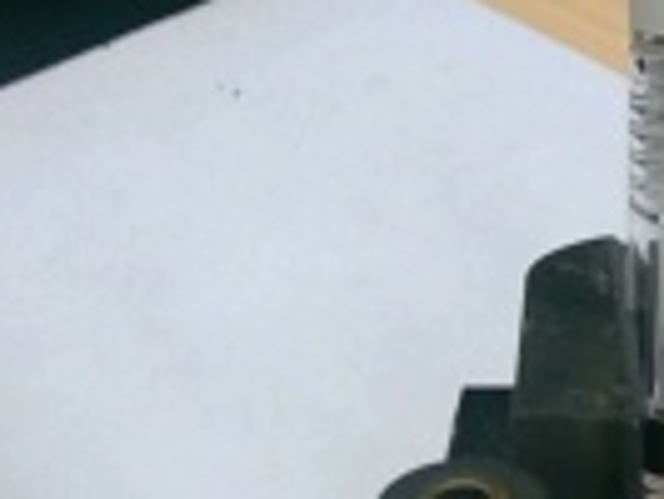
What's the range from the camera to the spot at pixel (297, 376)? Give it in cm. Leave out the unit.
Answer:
29.6
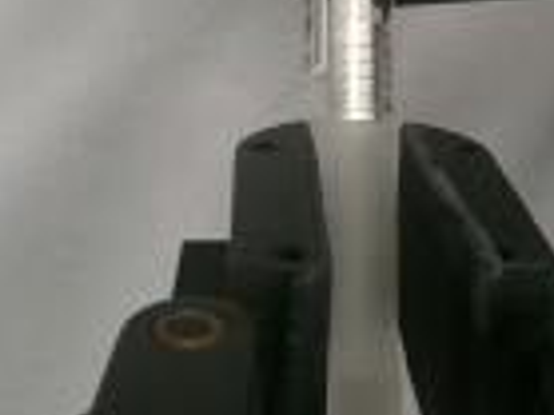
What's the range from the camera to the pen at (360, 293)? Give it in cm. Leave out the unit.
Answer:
10.1
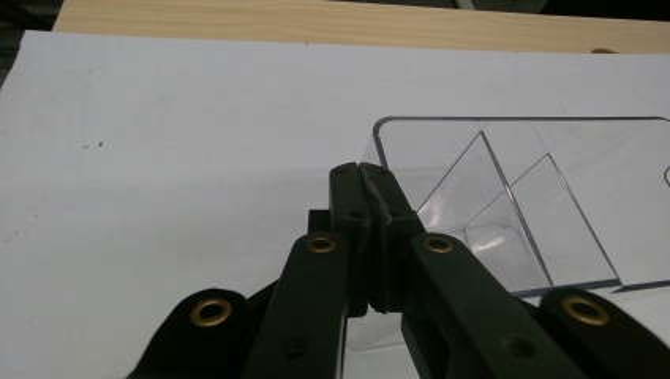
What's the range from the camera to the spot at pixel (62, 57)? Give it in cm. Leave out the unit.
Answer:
23.8
